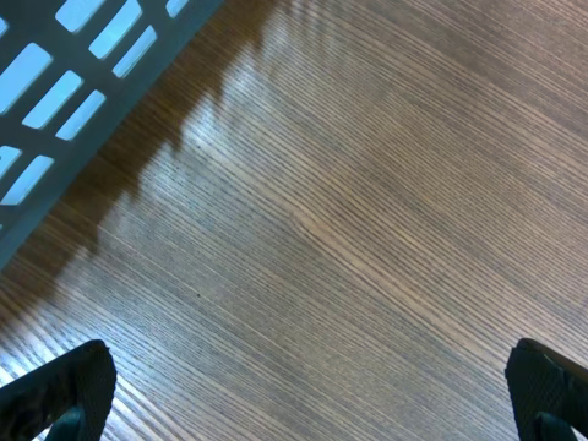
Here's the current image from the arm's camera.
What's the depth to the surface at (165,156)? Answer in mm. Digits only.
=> 228
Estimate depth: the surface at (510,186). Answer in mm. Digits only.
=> 220
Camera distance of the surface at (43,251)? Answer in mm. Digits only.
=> 226
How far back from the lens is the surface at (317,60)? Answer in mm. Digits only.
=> 229
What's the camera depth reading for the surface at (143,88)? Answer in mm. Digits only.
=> 223
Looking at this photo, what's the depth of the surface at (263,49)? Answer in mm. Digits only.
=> 231
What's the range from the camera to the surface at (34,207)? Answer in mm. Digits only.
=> 207
